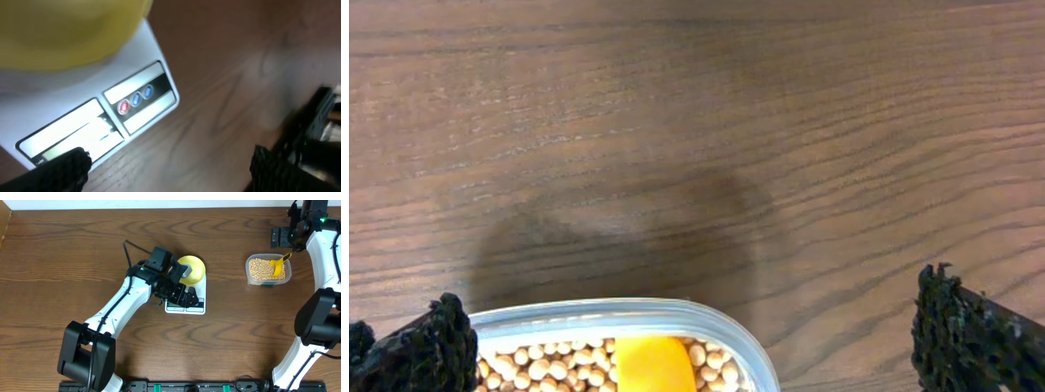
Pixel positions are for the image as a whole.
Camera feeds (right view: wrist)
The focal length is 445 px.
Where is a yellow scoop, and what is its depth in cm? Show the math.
Position in the image: (655, 376)
Edge pixels: (618, 380), (694, 376)
Apparent size = sqrt((694 - 618)^2 + (380 - 376)^2) = 76 px
True size: about 3.0 cm
Distance from the camera = focal length * true size / apparent size = 445 * 3.0 / 76 = 17.6 cm
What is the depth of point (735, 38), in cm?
23.1
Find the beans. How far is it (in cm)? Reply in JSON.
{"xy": [550, 372], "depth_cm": 17.7}
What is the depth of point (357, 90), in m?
0.22
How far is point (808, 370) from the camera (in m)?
0.23
